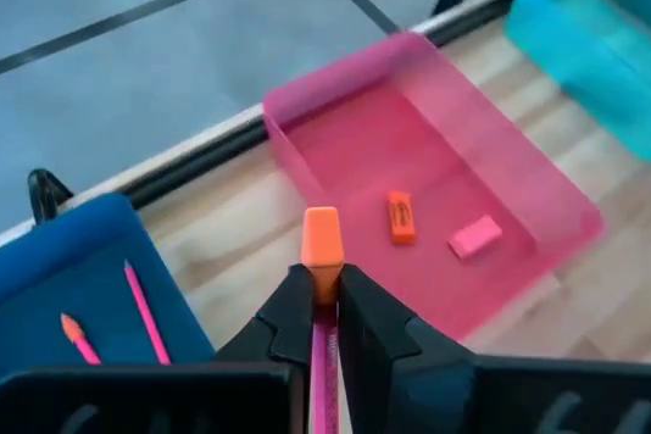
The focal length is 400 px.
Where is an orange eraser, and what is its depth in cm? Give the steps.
Location: (400, 207)
Edges: (399, 192), (404, 244)
Apparent span = sqrt((404 - 399)^2 + (244 - 192)^2) = 52 px
Real span ≈ 5.1 cm
Depth = focal length * real span / apparent span = 400 * 5.1 / 52 = 39.2 cm
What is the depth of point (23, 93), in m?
1.500
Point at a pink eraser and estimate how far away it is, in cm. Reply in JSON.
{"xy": [480, 232], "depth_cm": 37.0}
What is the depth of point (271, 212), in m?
0.377
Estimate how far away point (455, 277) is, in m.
0.359
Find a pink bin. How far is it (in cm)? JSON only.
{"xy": [383, 124], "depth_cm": 42.3}
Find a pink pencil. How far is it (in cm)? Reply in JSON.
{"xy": [132, 277], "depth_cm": 34.1}
